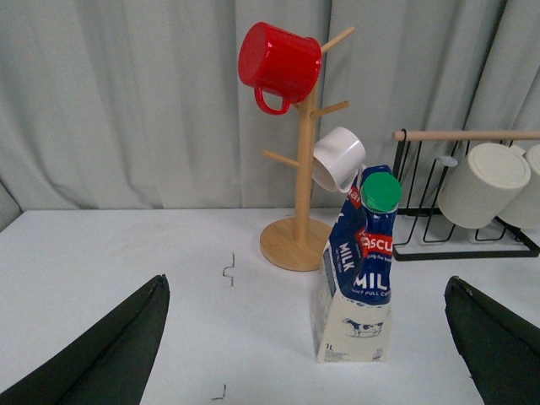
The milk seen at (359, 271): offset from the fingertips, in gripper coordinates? right 6.4 cm, down 11.1 cm and forward 13.3 cm
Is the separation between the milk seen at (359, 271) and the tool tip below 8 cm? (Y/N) N
